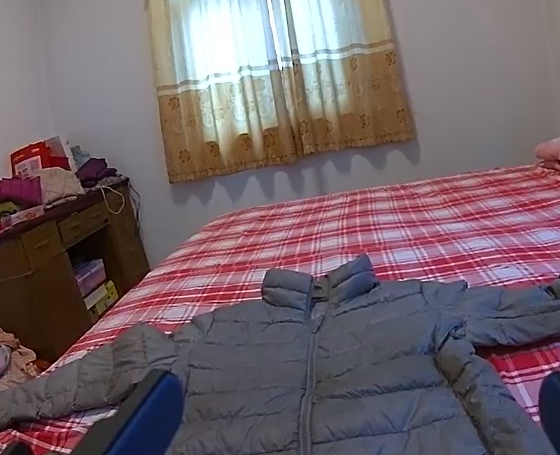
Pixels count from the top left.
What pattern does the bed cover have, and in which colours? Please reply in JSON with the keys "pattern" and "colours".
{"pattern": "plaid", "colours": ["red", "white"]}
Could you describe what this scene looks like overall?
This is a bedroom with a grey puffer jacket spread out on a bed with a red and white plaid cover. Behind it, a window is covered by short white and golden-tan curtains with daylight coming through. On the left stands a dark wooden desk piled with fabric and other items, and parts of the gripper show at the bottom of the view.
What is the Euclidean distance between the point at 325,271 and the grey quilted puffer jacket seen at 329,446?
About 0.50 metres
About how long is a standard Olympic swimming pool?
An Olympic swimming pool is 50 metres long.
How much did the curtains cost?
Can't tell from the photo.
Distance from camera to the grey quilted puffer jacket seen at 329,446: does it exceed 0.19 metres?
Yep
